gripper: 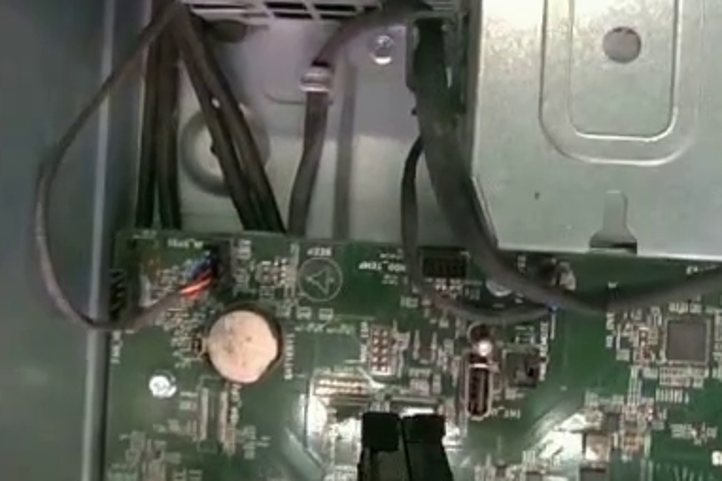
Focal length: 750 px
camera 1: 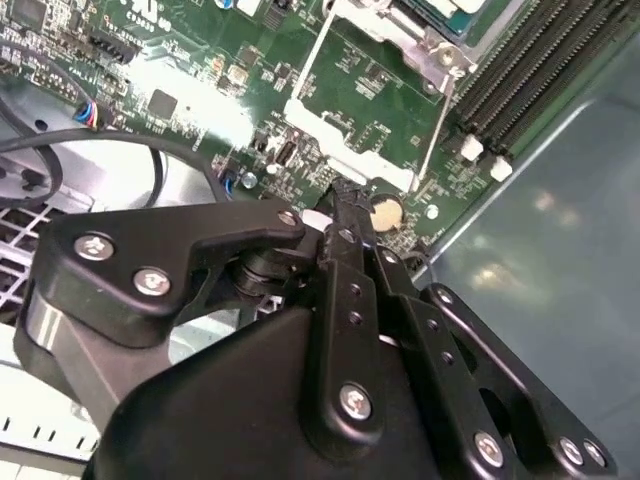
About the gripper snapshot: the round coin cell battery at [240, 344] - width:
2.0cm
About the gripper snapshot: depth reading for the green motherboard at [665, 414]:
20.6cm
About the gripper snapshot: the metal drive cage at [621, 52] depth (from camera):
12.7cm
